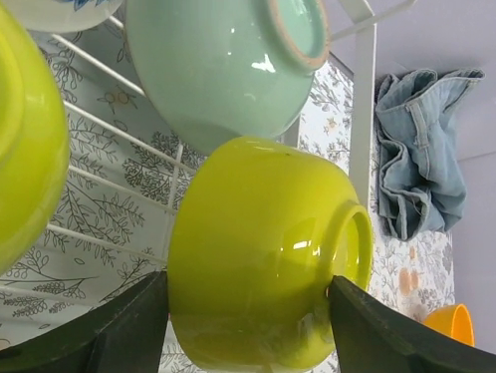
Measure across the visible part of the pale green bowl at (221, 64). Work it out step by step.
True size ≈ 8.8 cm
Edges: (137, 74), (314, 74)
Size in the image = 314 - 137 = 177 px
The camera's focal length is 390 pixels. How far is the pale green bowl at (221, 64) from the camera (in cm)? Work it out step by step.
Distance = focal length × true size / size in the image = 390 × 8.8 / 177 = 19.4 cm
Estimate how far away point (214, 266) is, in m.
0.134
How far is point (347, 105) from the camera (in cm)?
45.4
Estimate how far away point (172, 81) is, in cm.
18.4
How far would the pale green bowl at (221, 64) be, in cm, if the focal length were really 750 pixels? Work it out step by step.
Distance = focal length × true size / size in the image = 750 × 8.8 / 177 = 37.3 cm
